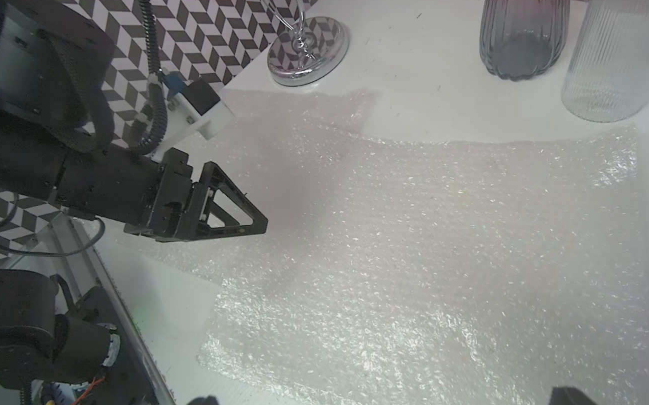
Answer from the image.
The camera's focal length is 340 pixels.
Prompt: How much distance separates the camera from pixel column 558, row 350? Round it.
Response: 26 centimeters

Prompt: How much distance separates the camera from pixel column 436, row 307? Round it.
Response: 31 centimeters

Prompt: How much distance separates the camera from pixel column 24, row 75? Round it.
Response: 20 centimeters

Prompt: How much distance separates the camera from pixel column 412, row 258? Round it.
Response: 34 centimeters

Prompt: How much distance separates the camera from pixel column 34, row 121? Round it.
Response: 21 centimeters

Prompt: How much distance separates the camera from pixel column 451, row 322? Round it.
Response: 29 centimeters

